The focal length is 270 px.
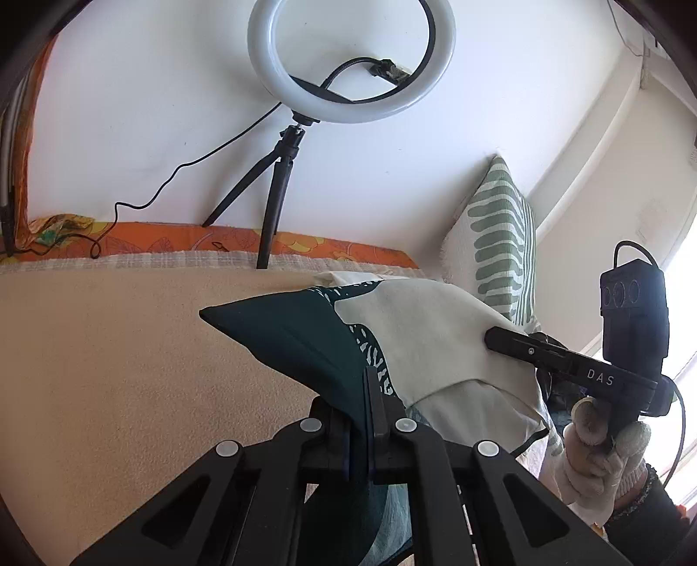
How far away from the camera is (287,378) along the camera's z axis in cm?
25.9

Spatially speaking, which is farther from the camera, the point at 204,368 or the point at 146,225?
the point at 146,225

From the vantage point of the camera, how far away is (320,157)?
39.6cm

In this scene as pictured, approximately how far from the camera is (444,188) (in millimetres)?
628

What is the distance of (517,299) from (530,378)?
2.636ft

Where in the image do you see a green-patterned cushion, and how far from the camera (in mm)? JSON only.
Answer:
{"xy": [500, 235], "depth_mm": 635}

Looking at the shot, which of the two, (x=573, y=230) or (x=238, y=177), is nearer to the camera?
(x=238, y=177)

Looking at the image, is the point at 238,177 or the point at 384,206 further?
the point at 384,206

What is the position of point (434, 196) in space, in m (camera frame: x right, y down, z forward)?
(0.217, -0.270, 0.633)

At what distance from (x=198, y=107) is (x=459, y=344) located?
15.11 inches

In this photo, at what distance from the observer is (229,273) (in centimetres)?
31.8

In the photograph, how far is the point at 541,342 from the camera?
0.489 feet

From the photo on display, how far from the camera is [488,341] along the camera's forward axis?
16.9cm

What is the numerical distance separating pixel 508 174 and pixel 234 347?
2.602 ft

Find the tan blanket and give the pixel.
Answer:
(109, 370)

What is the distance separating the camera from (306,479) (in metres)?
0.063

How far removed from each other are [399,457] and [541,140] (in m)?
1.092

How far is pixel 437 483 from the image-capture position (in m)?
0.050

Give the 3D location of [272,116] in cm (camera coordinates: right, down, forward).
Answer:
(-10.9, -25.4, 29.5)
